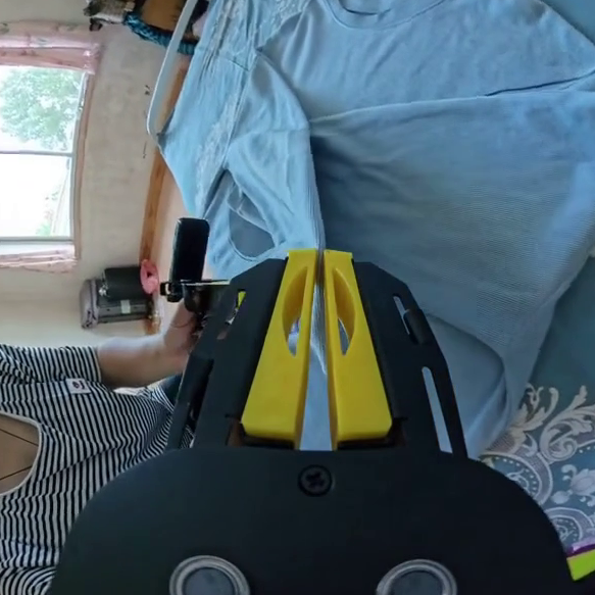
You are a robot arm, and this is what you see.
The spot at (232, 54) — depth?
Answer:
Roughly 65.4 centimetres.
From where the camera stands, is the spot at (153, 315) or the spot at (199, 97) closer?
Answer:
It looks like the spot at (199, 97) is nearer.
The spot at (555, 235) or the spot at (106, 275), which one's closer?
Answer:
Pretty sure it's the spot at (555, 235).
Tell me the distance from the viewpoint to the spot at (524, 171).
Answer:
About 21.6 centimetres from the camera.
Let me know the depth of the spot at (89, 216).
Answer:
The camera is 341.8 centimetres from the spot at (89, 216).
Measure the straight-line distance from the spot at (89, 216) to the spot at (555, 235).
Answer:
Roughly 472.4 centimetres in a straight line.
Say how far the spot at (153, 315) is from the spot at (106, 275).
Answer:
My estimate is 101.1 centimetres.
